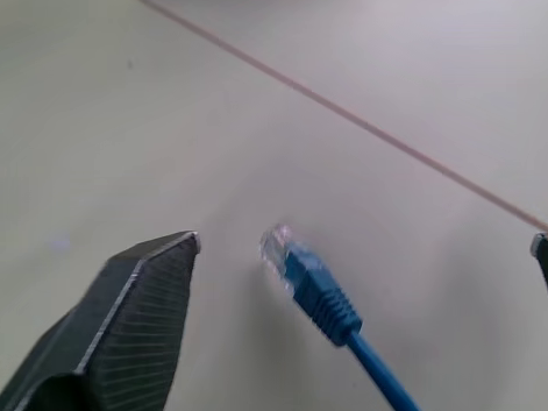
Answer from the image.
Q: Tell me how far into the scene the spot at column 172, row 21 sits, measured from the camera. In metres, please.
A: That's 0.21 metres.
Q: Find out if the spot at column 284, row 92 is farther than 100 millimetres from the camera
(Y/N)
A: Y
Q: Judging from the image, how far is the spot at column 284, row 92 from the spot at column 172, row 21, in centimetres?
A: Approximately 7 centimetres.
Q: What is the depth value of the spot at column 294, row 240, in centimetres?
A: The spot at column 294, row 240 sits about 14 centimetres away.
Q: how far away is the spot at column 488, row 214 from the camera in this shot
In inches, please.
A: About 6 inches.
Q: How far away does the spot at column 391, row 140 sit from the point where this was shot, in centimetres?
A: I'd say 17 centimetres.
